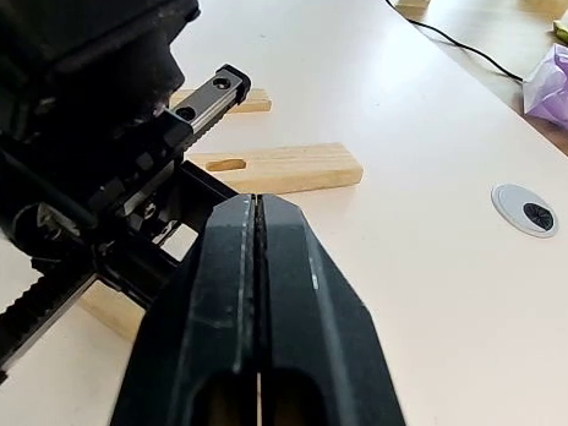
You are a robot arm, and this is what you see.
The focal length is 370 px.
- more distant: point (x=109, y=265) or point (x=383, y=203): Point (x=383, y=203)
- line length point (x=506, y=415) to point (x=383, y=203): 14 centimetres
- farthest of point (x=446, y=67) and point (x=528, y=421): Point (x=446, y=67)
- camera-to-point (x=391, y=85) distance: 40 centimetres
- point (x=506, y=415) camera distance: 22 centimetres
- distance from camera to point (x=38, y=17): 7 centimetres
- Euclidean distance point (x=528, y=421) to point (x=446, y=67): 38 centimetres
